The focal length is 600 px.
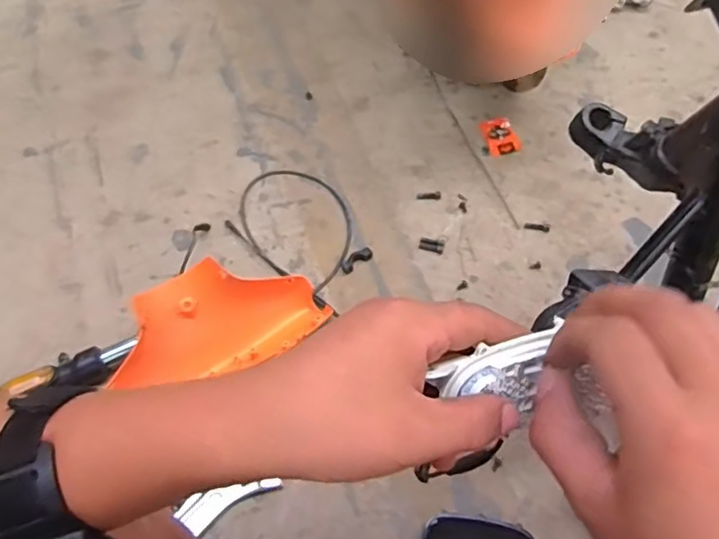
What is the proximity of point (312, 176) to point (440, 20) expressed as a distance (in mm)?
307

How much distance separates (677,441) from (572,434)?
0.156 feet

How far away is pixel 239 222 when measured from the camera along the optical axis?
0.95m

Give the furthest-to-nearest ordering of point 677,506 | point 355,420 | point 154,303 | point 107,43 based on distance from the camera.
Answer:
1. point 107,43
2. point 154,303
3. point 355,420
4. point 677,506

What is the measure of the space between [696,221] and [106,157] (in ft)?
2.90

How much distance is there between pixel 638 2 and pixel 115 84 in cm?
98.7

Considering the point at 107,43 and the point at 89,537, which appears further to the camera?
the point at 107,43

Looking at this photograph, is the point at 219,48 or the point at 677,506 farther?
the point at 219,48

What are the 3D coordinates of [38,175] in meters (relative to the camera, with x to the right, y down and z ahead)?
(-0.538, -0.157, 0.999)

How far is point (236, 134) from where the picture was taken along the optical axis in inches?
40.31

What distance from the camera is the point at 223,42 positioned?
113.2 cm

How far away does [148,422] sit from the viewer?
24.8 cm

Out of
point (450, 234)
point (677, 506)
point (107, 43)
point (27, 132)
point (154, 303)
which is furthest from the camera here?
point (107, 43)

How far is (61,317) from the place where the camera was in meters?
0.87

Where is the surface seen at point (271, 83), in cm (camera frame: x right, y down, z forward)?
(-16.1, -33.9, 108.8)

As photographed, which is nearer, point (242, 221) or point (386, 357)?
point (386, 357)

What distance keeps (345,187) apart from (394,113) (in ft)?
0.58

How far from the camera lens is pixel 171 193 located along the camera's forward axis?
0.97 meters

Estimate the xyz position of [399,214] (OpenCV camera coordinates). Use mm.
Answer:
(63, -88, 944)

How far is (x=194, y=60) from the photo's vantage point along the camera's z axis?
111.2cm

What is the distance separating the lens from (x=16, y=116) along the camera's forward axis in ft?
3.46

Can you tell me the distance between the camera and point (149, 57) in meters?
1.12

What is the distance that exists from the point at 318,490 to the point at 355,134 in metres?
0.57
